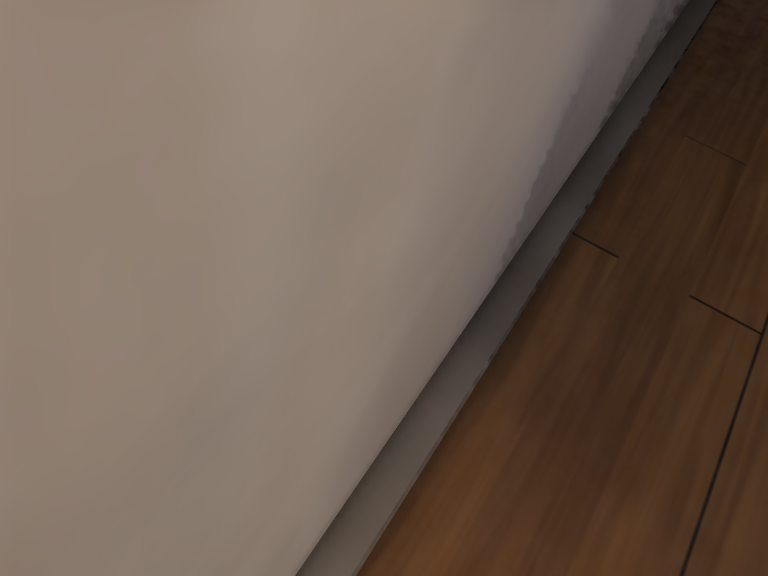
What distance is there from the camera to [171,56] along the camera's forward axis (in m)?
0.156

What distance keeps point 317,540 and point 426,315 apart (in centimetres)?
31.1

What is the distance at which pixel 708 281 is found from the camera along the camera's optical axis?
1.260 metres

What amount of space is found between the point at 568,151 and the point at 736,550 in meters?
0.580

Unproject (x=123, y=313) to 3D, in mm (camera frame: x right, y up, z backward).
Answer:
(-69, -7, -194)

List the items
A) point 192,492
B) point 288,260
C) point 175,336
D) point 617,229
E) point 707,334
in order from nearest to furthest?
point 175,336, point 288,260, point 192,492, point 707,334, point 617,229

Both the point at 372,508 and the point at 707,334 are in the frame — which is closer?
the point at 372,508

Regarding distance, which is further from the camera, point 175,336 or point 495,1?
point 495,1

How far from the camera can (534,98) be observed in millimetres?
565

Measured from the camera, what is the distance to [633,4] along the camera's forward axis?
802mm

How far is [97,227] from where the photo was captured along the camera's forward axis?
0.164 m

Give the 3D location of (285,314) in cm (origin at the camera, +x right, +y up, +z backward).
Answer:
(-4.2, -1.1, -31.0)

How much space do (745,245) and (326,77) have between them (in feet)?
4.229

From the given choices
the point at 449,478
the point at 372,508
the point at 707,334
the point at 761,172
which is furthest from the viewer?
the point at 761,172

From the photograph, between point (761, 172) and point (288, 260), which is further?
point (761, 172)

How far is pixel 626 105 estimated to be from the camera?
54.12 inches

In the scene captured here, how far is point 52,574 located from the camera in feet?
0.785

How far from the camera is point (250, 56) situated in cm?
18.3

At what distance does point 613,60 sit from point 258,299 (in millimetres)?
778

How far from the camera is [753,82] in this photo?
1647 mm

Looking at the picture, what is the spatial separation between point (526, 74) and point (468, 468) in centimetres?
62.9

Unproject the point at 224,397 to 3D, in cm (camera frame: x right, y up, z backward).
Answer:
(-6.5, -4.4, -29.7)

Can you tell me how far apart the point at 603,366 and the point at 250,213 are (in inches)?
38.51
